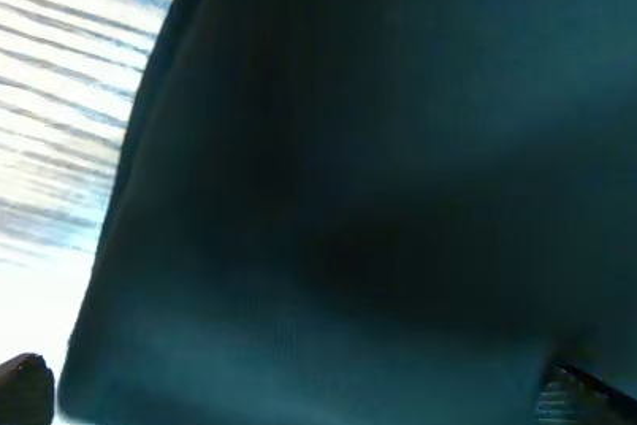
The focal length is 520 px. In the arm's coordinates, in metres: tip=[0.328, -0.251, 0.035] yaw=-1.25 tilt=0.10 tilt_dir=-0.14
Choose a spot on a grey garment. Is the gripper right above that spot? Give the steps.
Grey garment: pixel (461, 172)
Spot straight below the gripper: (289, 284)
Offset right in the picture ≈ 0.039 m
Offset up in the picture ≈ 0.030 m
Picture right, in the arm's axes = (cos(yaw), sin(yaw)) = (cos(-1.25), sin(-1.25)) = (0.315, -0.949)
Picture up, in the arm's axes = (-sin(yaw), cos(yaw)) = (0.949, 0.315)
Move = offset right × picture right + offset up × picture up = 0.039 × (0.315, -0.949) + 0.030 × (0.949, 0.315) = (0.041, -0.028) m
Target = tip + move = (0.328, -0.251) + (0.041, -0.028) = (0.369, -0.279) m
Distance to move = √(0.041² + (-0.028)²) = 0.050 m
Lined up (within 0.02 m)? 0.050 ≥ 0.02, so no
